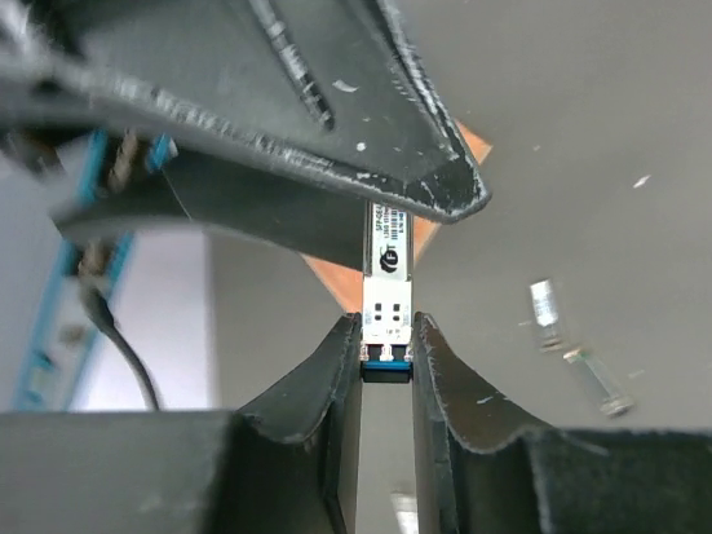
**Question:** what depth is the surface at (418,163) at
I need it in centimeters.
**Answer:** Around 10.1 cm

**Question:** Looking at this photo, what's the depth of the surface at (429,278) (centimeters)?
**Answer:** Around 48.4 cm

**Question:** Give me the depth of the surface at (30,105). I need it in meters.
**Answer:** Around 0.093 m

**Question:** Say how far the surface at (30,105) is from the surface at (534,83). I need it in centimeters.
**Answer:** Around 41.3 cm

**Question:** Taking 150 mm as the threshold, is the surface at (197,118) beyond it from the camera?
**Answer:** No

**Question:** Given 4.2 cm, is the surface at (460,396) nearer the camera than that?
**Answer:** No

